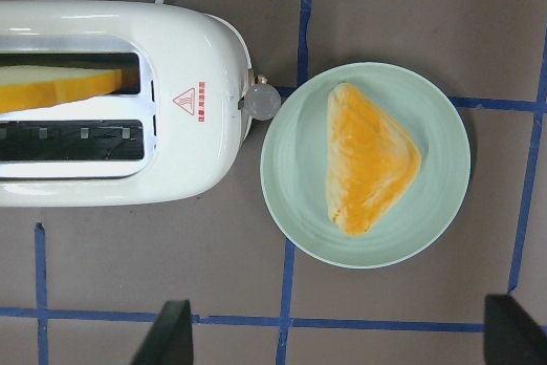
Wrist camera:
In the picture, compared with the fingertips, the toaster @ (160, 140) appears higher.
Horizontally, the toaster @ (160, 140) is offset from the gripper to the left.
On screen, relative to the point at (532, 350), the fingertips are higher.
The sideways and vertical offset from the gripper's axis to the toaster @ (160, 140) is 10.0 centimeters left and 4.0 centimeters up.
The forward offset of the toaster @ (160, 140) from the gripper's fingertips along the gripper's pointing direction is 15.2 centimeters.
